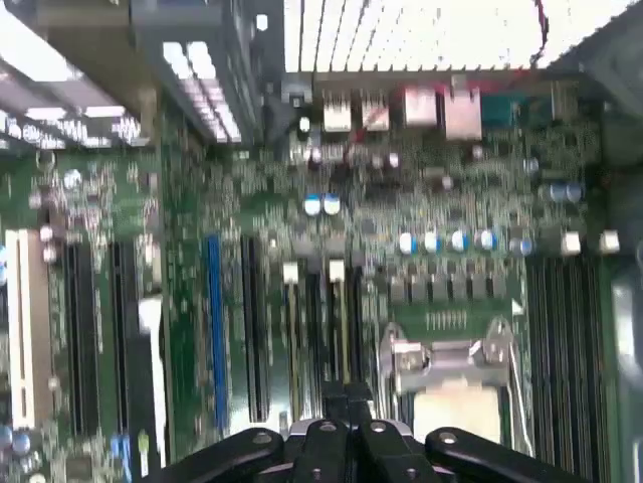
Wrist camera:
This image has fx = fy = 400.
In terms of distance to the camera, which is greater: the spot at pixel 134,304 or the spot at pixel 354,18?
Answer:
The spot at pixel 134,304
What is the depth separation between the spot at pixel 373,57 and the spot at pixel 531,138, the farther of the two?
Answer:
57mm
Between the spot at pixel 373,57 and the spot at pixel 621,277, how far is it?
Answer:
172mm
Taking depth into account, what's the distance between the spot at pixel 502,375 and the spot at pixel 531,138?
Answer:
123mm
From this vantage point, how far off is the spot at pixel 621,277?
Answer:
205mm
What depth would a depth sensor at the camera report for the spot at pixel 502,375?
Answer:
198mm
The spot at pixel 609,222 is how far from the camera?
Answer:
208mm
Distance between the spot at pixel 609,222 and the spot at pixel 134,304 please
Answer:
246mm
